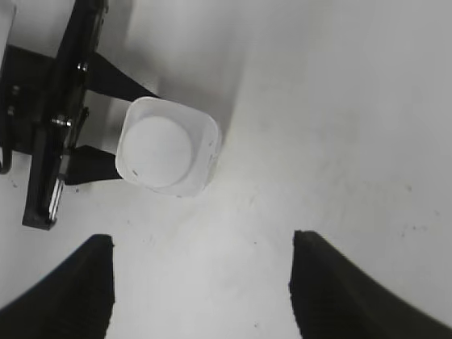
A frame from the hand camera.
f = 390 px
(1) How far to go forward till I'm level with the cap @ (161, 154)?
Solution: roughly 10.1 centimetres
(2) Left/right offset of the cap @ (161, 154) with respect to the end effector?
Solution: left: 2.1 centimetres
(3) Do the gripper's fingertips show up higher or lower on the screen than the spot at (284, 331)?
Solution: higher
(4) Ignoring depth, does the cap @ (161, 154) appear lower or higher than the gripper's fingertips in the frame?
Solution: higher
